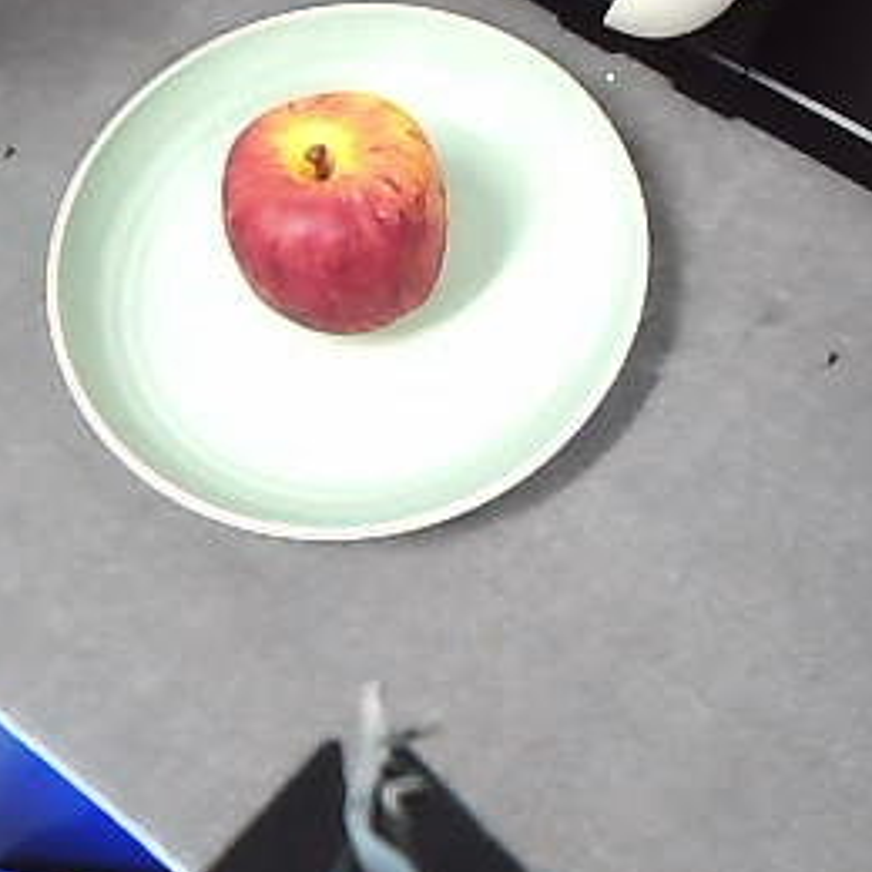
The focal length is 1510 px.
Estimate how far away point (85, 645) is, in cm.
48.4
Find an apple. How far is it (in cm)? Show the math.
Location: (330, 176)
Endpoints: (333, 92), (333, 333)
Size in the image = 333 - 92 = 241 px
True size ~ 7.4 cm
Distance from the camera = focal length * true size / size in the image = 1510 * 7.4 / 241 = 46.4 cm
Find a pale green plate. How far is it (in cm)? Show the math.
Location: (280, 427)
Endpoints: (48, 271), (645, 271)
Size in the image = 645 - 48 = 597 px
True size ~ 19.7 cm
Distance from the camera = focal length * true size / size in the image = 1510 * 19.7 / 597 = 49.8 cm
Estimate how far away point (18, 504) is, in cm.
50.5
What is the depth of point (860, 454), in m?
0.48
